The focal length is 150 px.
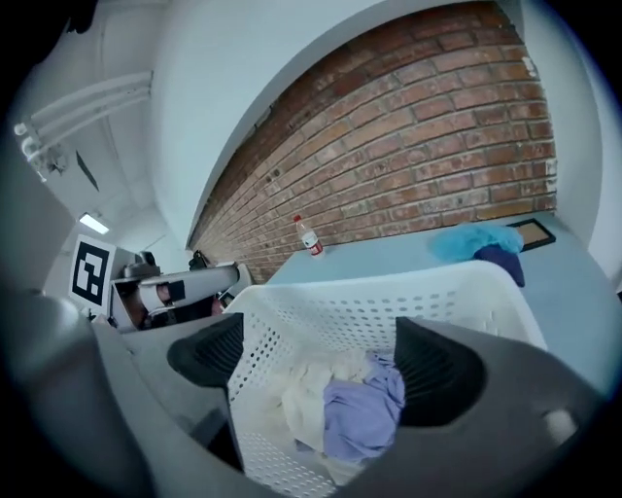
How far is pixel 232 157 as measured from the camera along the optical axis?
716mm

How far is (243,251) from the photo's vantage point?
1.37 metres

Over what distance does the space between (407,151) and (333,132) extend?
9.85 inches

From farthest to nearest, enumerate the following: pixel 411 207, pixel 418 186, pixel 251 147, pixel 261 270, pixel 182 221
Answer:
pixel 182 221 > pixel 261 270 > pixel 251 147 > pixel 411 207 > pixel 418 186

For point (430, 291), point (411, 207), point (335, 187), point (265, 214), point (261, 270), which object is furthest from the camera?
point (261, 270)

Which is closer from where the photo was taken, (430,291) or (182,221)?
(430,291)

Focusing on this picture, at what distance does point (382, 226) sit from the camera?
54.7 centimetres

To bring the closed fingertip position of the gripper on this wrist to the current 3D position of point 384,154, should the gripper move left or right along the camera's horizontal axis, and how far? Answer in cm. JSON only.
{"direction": "right", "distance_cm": 23.2}

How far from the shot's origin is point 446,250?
321mm

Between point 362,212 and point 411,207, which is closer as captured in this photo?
point 411,207

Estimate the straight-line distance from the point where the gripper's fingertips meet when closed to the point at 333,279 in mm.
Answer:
423

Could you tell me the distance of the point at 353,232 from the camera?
638 millimetres

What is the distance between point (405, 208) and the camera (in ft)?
1.51

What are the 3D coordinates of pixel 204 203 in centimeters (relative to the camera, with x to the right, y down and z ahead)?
(-98.4, -36.7, 112.1)

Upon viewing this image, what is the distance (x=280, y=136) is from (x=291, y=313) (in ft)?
2.12

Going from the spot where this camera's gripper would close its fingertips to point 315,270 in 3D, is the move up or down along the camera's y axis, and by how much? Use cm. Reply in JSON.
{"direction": "down", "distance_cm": 6.1}

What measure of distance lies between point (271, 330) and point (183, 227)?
8.456 feet

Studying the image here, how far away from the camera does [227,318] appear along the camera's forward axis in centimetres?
7.0

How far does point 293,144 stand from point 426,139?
470mm

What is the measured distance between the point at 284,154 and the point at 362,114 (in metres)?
0.35

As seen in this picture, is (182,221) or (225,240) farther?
(182,221)

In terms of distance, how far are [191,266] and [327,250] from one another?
394.5cm

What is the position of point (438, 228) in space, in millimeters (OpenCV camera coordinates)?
(447, -59, 430)

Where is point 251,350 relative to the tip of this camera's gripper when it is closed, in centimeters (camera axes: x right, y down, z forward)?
(-11.1, 14.7, 12.3)

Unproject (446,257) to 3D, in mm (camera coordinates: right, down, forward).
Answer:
(359, 35, 316)

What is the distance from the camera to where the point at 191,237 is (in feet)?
8.16

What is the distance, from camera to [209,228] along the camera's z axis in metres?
1.54
